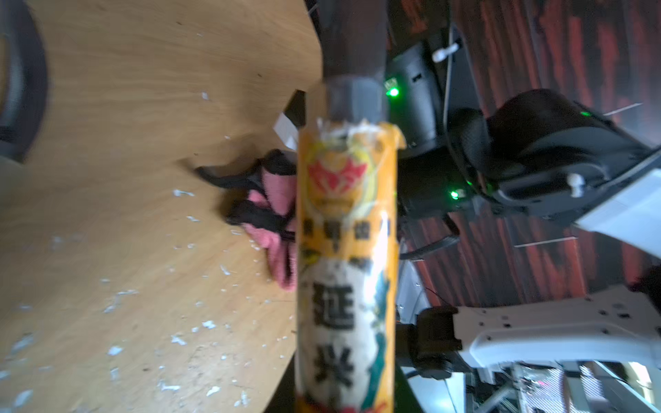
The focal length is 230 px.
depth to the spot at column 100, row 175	17 centimetres
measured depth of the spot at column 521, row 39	42 centimetres
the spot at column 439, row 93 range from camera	14 centimetres
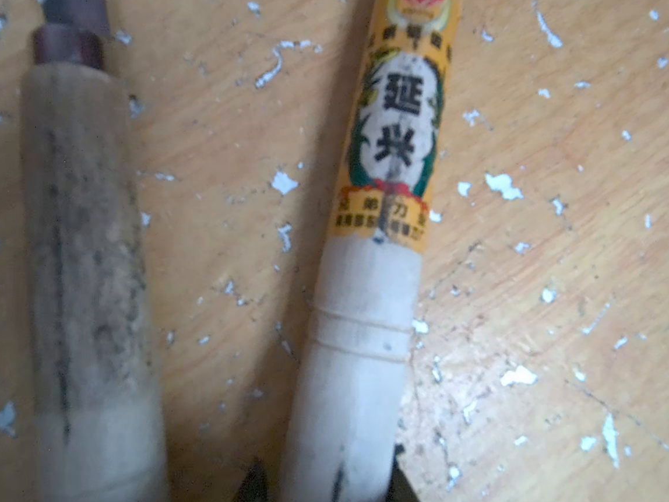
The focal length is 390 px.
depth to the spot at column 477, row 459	11 centimetres
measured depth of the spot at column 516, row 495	11 centimetres
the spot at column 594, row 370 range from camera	11 centimetres
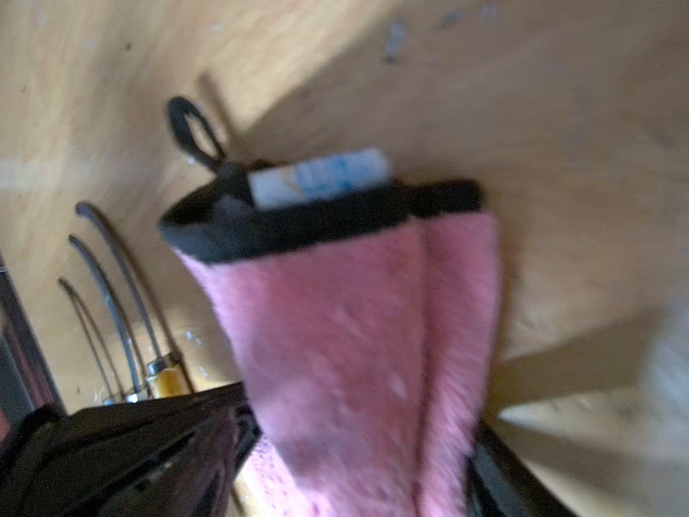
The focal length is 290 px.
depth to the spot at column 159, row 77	14 centimetres
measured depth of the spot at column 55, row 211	29 centimetres
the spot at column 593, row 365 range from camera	7 centimetres
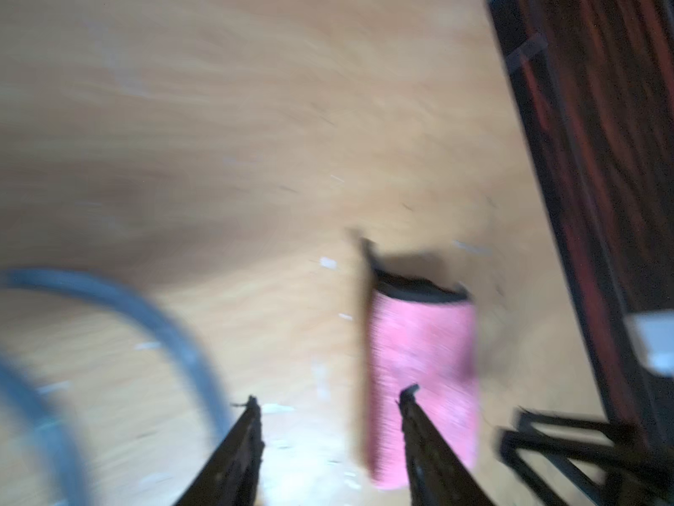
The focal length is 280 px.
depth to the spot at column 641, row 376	41 centimetres
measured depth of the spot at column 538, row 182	45 centimetres
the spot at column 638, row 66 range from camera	35 centimetres
